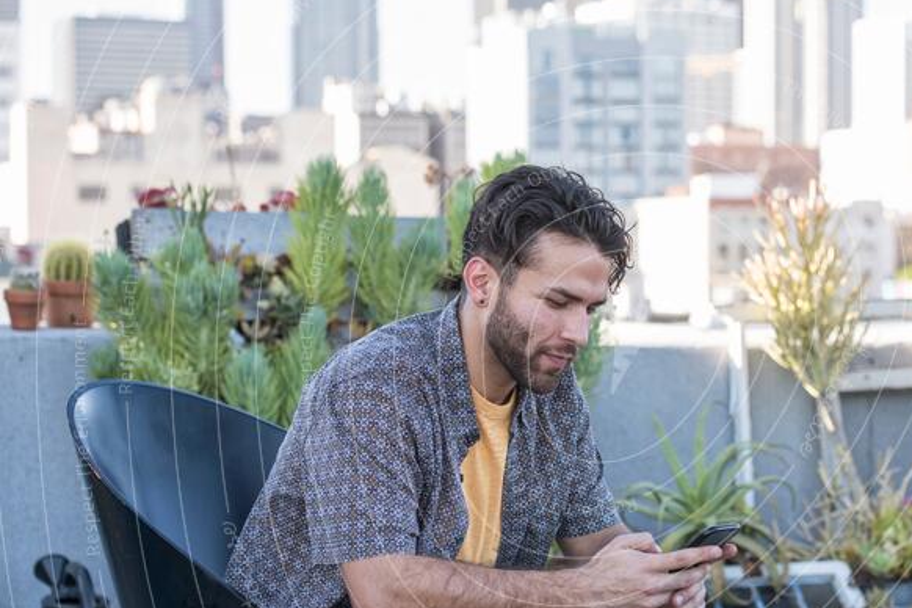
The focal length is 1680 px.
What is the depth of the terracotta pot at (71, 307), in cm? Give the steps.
Edges: (44, 304), (93, 304)
Real size ≈ 11.7 cm
Size in pixels = 93 − 44 = 49 px
Depth = focal length × real size / size in pixels = 1680 × 11.7 / 49 = 401.1 cm
